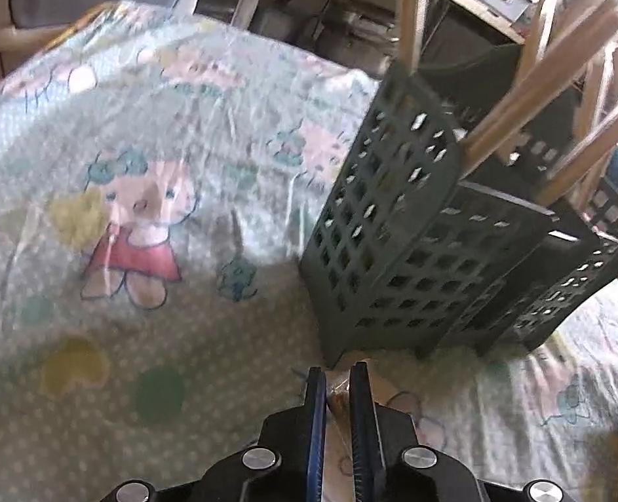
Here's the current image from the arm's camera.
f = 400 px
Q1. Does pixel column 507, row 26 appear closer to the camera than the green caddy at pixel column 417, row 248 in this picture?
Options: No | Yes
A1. No

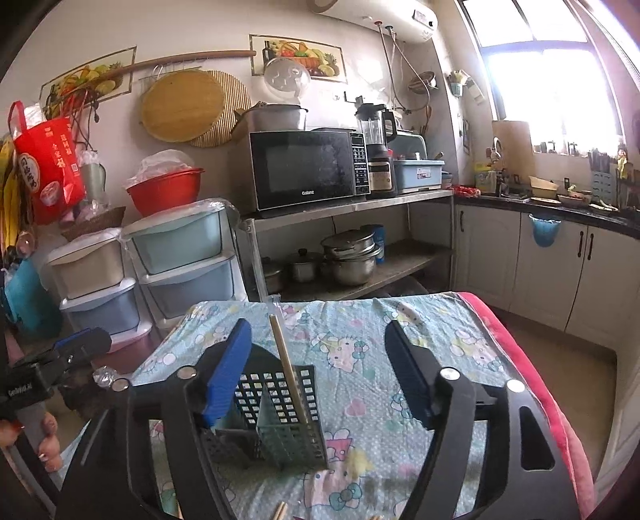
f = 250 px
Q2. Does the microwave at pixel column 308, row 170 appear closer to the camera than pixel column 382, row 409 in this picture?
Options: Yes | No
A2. No

